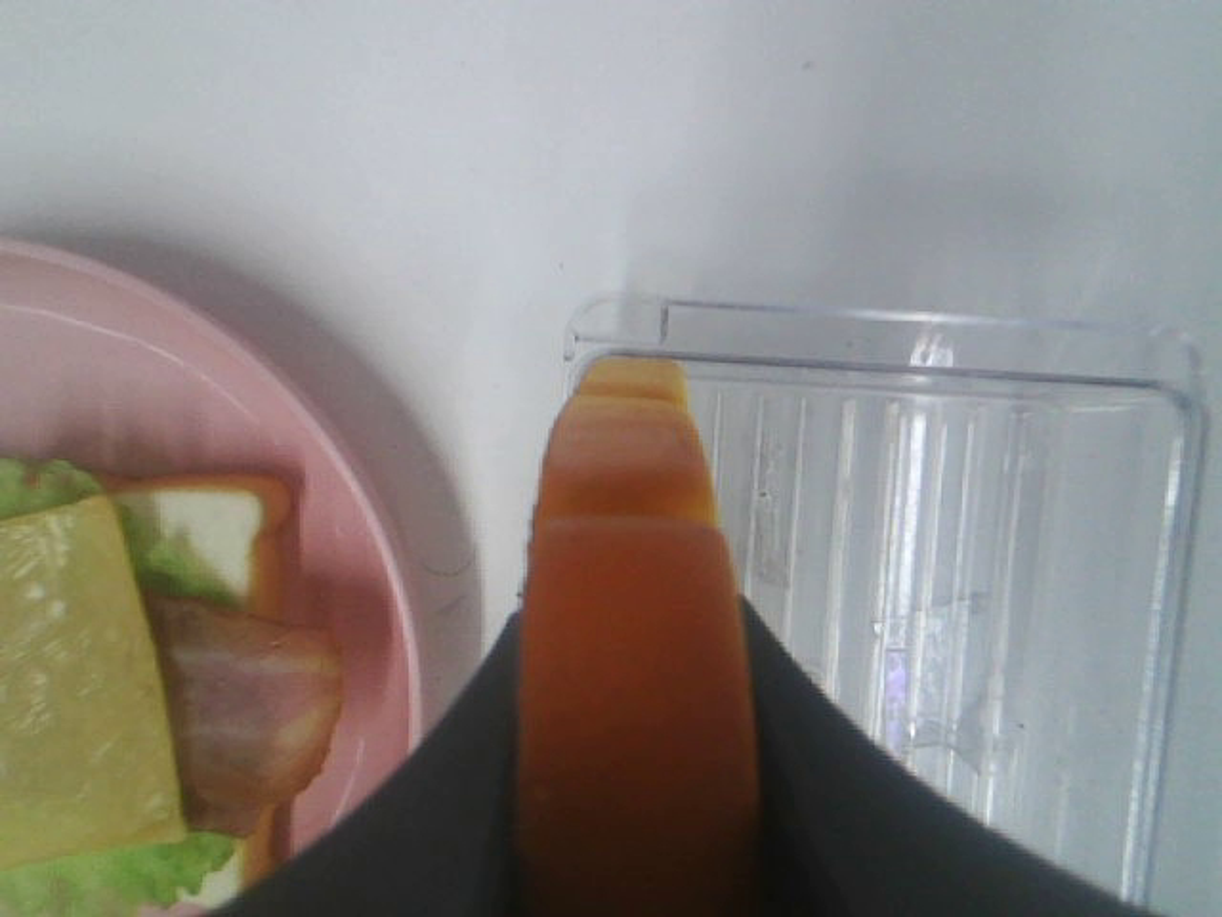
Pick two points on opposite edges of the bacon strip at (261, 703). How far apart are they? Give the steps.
Actual size ≈ 4.1 cm
Endpoints: (172, 720), (341, 688)
Size in the image = √((341 − 172)² + (720 − 688)²) = 172 px
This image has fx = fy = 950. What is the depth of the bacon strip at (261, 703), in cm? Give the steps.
Depth = focal length × actual size ÷ size in the image = 950 × 4.1 ÷ 172 = 22.6 cm
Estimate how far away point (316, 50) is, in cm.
23.8
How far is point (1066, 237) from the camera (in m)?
0.243
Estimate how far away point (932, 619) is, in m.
0.254
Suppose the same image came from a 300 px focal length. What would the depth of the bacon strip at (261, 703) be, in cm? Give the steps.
Depth = focal length × actual size ÷ size in the image = 300 × 4.1 ÷ 172 = 7.2 cm
